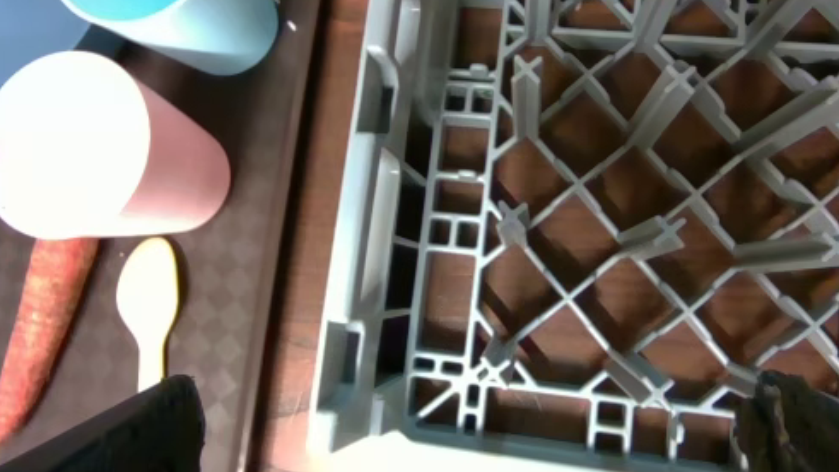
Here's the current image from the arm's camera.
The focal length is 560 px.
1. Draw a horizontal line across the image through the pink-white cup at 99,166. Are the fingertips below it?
Yes.
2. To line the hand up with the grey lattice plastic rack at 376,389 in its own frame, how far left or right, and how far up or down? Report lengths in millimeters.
Shift 37 millimeters left and 88 millimeters down.
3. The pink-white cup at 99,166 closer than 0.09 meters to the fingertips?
no
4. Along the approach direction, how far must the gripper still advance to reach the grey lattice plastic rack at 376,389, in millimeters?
About 107 millimeters along the axis.
